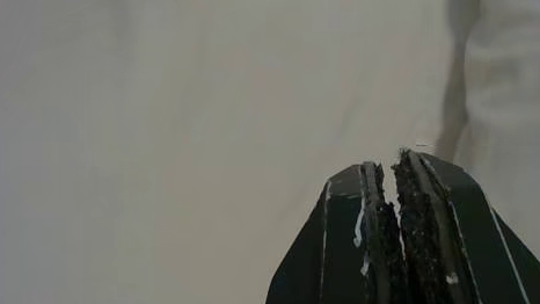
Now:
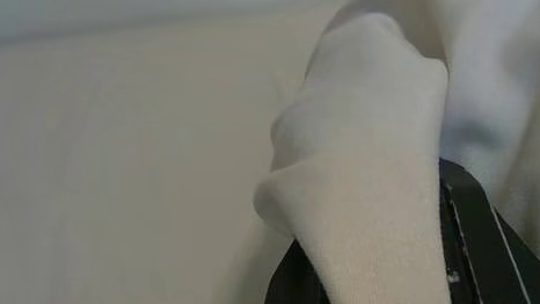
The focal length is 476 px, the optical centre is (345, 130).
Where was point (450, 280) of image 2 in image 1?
on the gripper
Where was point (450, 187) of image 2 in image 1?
on the gripper
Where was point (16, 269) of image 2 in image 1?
[181, 37]
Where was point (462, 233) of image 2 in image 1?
on the gripper
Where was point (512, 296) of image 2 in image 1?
on the gripper
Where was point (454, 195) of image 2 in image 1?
on the gripper
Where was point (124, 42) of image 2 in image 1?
out of view
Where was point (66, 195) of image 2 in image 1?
out of view
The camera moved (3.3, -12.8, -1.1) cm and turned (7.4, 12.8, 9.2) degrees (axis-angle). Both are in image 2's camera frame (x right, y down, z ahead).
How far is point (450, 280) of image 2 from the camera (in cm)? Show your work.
In image 1: it moves with the camera, so can't triangulate
Depth ≈ 6.4 cm
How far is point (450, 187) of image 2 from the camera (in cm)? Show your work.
In image 1: it moves with the camera, so can't triangulate
Depth ≈ 7.9 cm
